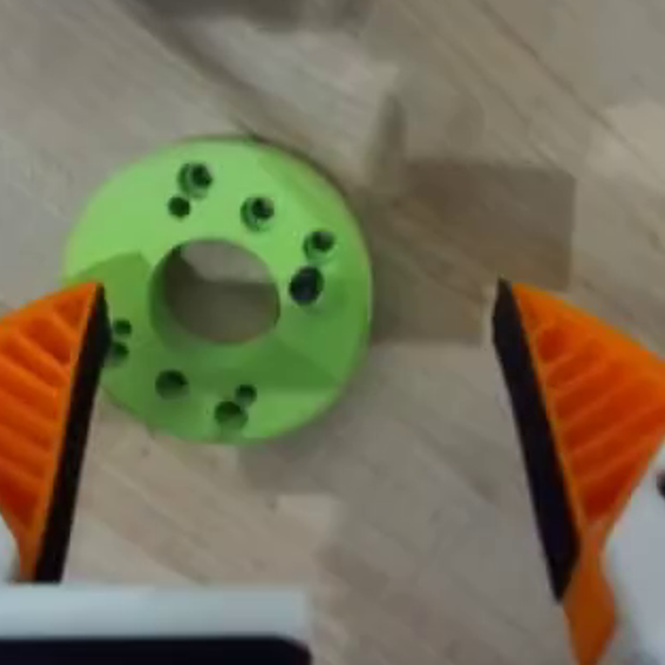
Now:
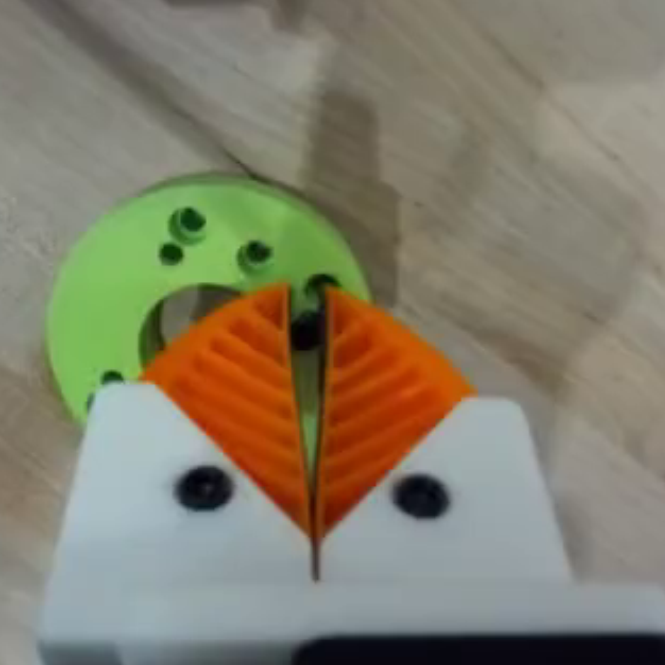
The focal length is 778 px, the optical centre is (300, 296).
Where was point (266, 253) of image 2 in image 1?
[270, 210]
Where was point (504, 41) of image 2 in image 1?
[498, 12]
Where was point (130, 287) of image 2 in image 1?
[141, 238]
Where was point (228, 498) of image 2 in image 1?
moved
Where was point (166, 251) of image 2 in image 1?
[175, 204]
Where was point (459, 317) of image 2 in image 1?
[457, 282]
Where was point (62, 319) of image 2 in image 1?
[76, 270]
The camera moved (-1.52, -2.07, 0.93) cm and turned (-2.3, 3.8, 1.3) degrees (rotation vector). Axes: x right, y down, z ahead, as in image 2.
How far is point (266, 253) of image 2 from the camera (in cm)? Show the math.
Same point in image 1: (270, 210)
Lens distortion: small
With the camera's turn undone = (270, 210) rotated by (2.3, -3.8, -1.3) degrees = (215, 179)
Parallax in y = 179 - 253 = -74 px
Pixels from centre = 179 - 296 = -117 px
Depth = (focal length × move down - pixels from centre × move ahead) / parallax = (778 × (-2.07) - (-117) × 0.93) / (-74) = (-1610.46 - (-108.81)) / (-74) = -1501.65 / (-74) = 20.3 cm
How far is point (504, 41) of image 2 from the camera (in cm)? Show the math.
Same point in image 1: (498, 12)
Lens distortion: small
With the camera's turn undone = (498, 12) rotated by (2.3, -3.8, -1.3) degrees = (440, -23)
Parallax in x = 440 - 504 = -64 px
Pixels from centre = 440 - 300 = 140 px
Depth = (focal length × move right - pixels from centre × move ahead) / parallax = (778 × (-1.52) - 140 × 0.93) / (-64) = (-1182.56 - 130.2) / (-64) = -1312.76 / (-64) = 20.5 cm
